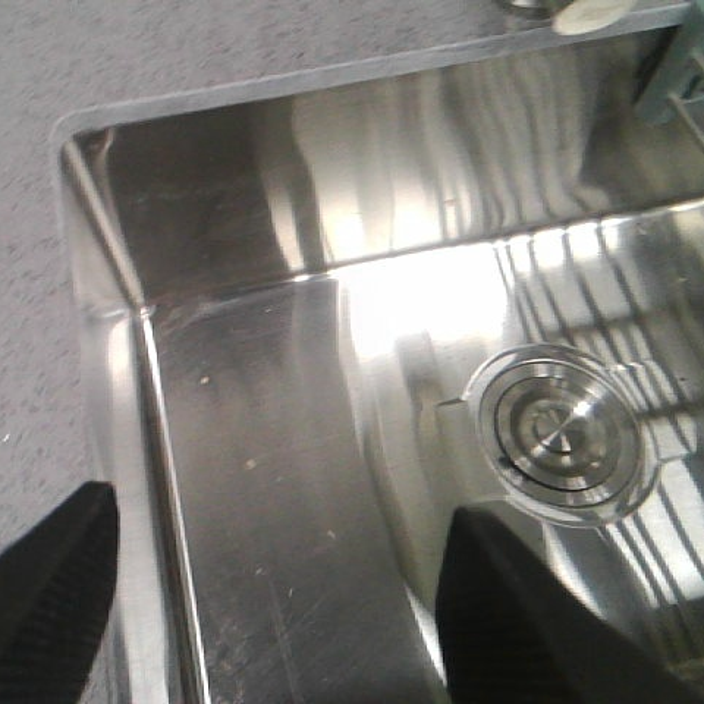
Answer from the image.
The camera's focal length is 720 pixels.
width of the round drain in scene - 12 centimetres
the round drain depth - 54 centimetres
